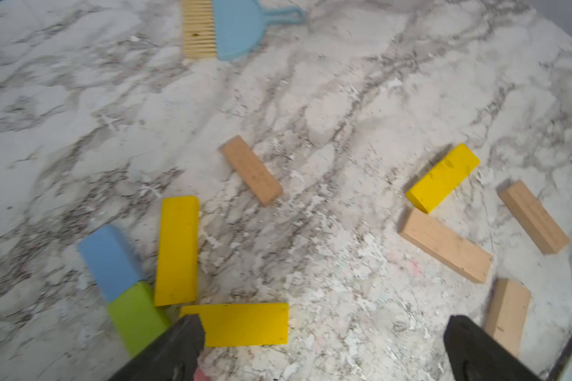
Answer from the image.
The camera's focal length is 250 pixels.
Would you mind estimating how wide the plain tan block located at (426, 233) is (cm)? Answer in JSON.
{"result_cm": 3.1}
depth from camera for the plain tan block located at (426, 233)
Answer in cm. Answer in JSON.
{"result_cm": 25.6}
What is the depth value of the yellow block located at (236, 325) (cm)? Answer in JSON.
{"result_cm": 21.5}
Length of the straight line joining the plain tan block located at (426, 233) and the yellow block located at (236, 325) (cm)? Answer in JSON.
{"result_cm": 19.5}
